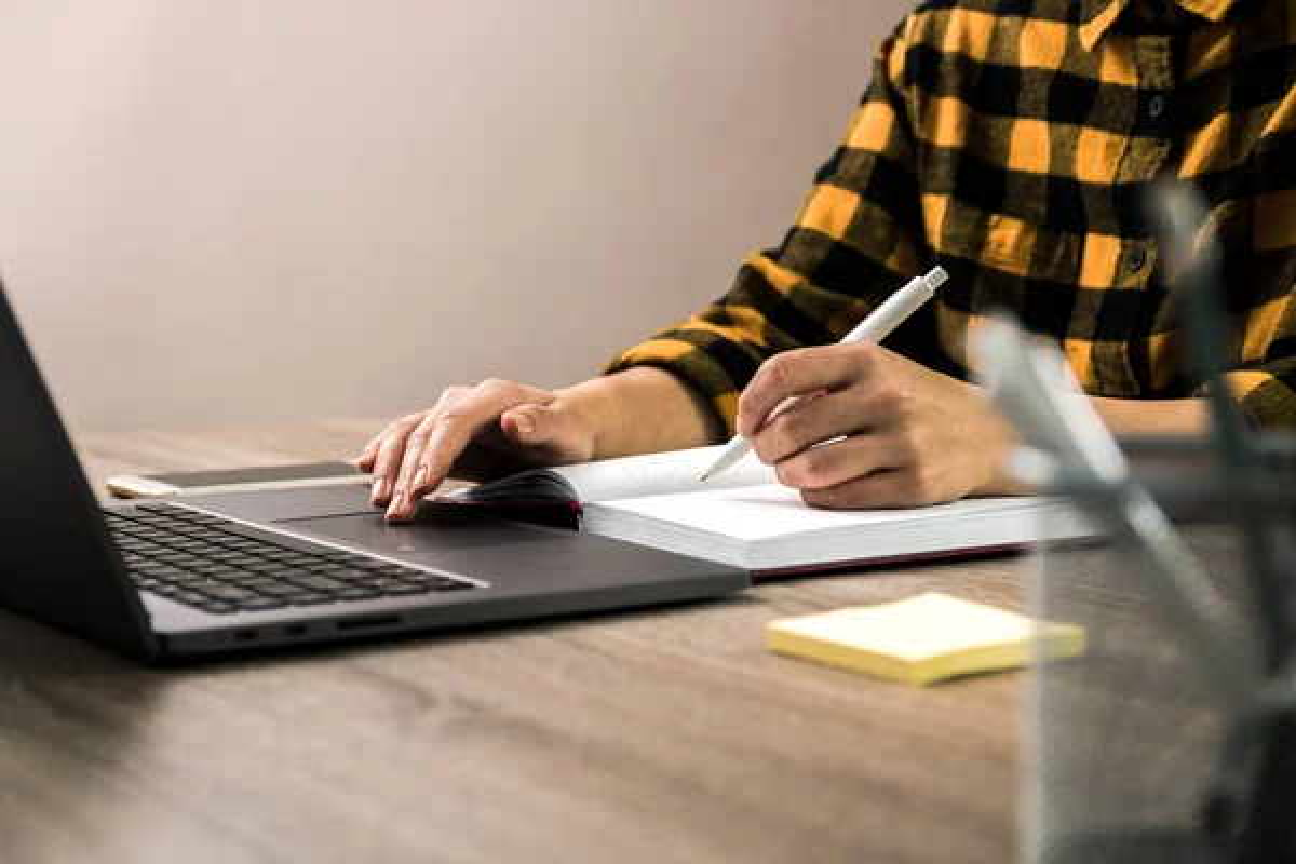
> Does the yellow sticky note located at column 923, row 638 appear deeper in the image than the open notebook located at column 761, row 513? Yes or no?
no
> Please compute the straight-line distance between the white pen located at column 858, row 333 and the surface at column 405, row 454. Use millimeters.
204 millimeters
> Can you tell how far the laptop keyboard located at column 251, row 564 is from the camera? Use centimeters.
95.2 centimeters
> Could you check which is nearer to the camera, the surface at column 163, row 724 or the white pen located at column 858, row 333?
the surface at column 163, row 724
